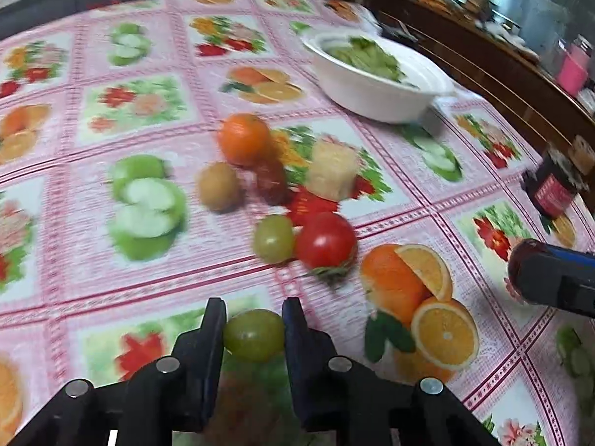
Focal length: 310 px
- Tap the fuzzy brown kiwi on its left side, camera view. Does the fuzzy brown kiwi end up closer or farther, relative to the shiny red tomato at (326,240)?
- Closer.
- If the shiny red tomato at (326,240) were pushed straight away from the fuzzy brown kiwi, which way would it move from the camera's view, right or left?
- Right.
